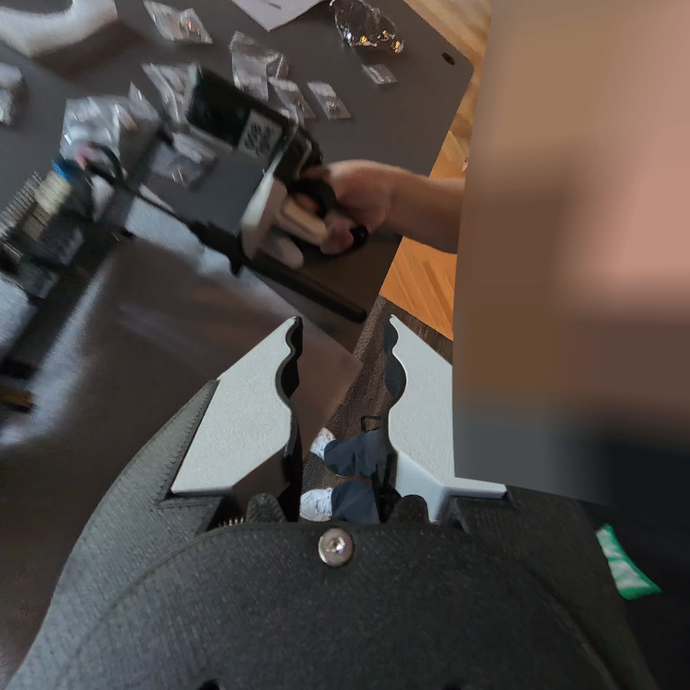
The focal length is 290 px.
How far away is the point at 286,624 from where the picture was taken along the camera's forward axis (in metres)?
0.042

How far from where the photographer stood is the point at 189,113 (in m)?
0.247

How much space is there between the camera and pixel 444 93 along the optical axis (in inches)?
22.33

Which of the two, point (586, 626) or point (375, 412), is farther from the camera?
point (375, 412)

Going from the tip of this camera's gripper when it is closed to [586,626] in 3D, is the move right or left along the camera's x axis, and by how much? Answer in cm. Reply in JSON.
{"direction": "right", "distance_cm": 3.7}

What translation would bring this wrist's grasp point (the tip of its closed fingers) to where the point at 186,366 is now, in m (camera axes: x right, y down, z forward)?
(-0.122, 0.031, 0.071)

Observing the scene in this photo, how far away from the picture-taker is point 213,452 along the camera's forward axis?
0.071 meters

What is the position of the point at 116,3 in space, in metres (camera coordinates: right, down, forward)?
(-0.252, -0.376, 0.319)

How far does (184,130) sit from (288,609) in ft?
1.307

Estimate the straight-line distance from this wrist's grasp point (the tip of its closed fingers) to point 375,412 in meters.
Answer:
1.332

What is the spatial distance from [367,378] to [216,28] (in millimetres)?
1273

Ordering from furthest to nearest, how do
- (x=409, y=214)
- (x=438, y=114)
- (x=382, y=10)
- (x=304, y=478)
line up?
(x=304, y=478)
(x=382, y=10)
(x=438, y=114)
(x=409, y=214)

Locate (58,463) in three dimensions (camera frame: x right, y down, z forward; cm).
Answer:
(-17.5, 7.2, 17.7)

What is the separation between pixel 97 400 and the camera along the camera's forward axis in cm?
19.5

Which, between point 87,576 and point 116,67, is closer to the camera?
point 87,576

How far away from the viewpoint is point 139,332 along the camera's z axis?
0.219 metres

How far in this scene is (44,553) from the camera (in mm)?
162

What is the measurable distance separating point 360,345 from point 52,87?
132.8cm

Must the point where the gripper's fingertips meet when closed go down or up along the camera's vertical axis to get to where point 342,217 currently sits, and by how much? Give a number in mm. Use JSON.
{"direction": "up", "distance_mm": 111}

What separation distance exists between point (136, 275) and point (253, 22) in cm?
43.5

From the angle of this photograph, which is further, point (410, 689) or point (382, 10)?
point (382, 10)

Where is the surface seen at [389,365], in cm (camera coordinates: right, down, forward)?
(1.6, 0.8, 10.5)

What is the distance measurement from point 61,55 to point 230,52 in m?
0.183

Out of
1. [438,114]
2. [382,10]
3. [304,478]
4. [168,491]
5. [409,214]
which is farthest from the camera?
[304,478]

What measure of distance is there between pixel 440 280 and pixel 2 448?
6.693 ft

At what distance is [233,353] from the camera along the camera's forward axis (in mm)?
242

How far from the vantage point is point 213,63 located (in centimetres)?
34.9
